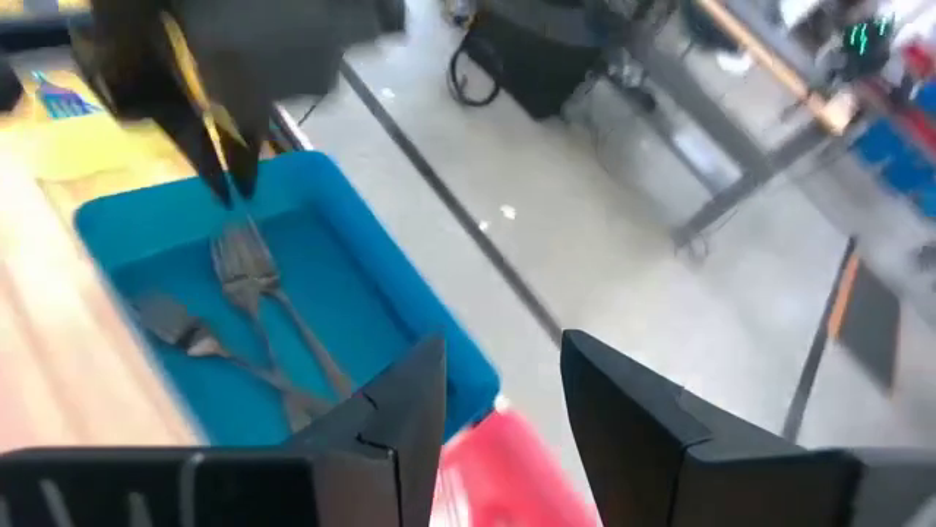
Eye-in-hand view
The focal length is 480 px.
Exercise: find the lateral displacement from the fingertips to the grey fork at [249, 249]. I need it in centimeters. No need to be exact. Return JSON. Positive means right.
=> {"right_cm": -19}
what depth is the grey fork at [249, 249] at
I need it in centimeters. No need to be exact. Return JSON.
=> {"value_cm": 39}
